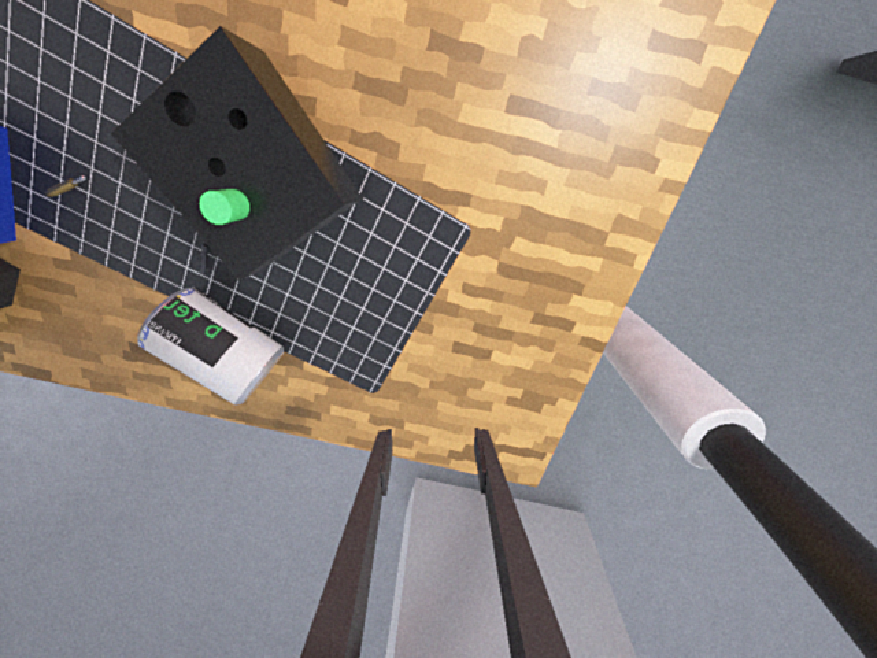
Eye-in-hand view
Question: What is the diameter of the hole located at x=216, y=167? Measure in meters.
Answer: 0.013

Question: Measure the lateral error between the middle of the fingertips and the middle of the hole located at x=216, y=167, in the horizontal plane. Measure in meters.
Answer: 0.203

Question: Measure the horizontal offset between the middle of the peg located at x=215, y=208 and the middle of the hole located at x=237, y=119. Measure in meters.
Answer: 0.061

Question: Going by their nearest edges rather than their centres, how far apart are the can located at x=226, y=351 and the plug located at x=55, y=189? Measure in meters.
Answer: 0.131

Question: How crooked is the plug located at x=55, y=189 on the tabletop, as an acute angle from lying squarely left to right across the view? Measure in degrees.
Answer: 20

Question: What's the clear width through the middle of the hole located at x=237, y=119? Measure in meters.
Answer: 0.014

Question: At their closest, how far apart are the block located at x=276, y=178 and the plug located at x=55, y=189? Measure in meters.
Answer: 0.095

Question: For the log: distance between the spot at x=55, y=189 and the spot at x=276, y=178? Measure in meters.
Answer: 0.246

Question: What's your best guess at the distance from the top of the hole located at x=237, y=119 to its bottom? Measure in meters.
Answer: 0.023

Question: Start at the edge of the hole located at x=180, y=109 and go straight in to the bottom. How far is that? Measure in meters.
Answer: 0.011

